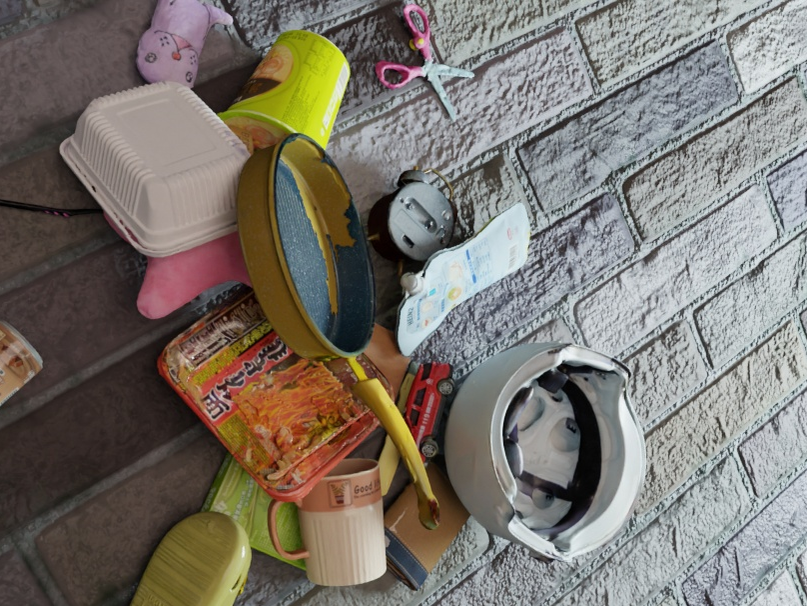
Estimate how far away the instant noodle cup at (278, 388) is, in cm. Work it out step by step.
Edge pixels: (205, 314), (336, 461)
Actual size ≈ 18.7 cm
Apparent size = √((336 − 205)² + (461 − 314)²) = 197 px
Focal length ≈ 920 px
Distance = focal length × actual size ÷ apparent size = 920 × 18.7 ÷ 197 = 87.3 cm
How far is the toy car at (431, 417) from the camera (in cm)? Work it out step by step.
Edge pixels: (447, 363), (425, 460)
Actual size ≈ 10.5 cm
Apparent size = √((447 − 425)² + (460 − 363)²) = 99 px
Distance = focal length × actual size ÷ apparent size = 920 × 10.5 ÷ 99 = 97.6 cm
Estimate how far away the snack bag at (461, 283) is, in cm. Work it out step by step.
Edge pixels: (397, 323), (528, 218)
Actual size ≈ 18.1 cm
Apparent size = √((528 − 397)² + (323 − 218)²) = 168 px
Distance = focal length × actual size ÷ apparent size = 920 × 18.1 ÷ 168 = 99.1 cm
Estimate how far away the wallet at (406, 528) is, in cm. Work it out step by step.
Edge pixels: (449, 481), (388, 568)
Actual size ≈ 11.5 cm
Apparent size = √((449 − 388)² + (568 − 481)²) = 106 px
Distance = focal length × actual size ÷ apparent size = 920 × 11.5 ÷ 106 = 99.8 cm
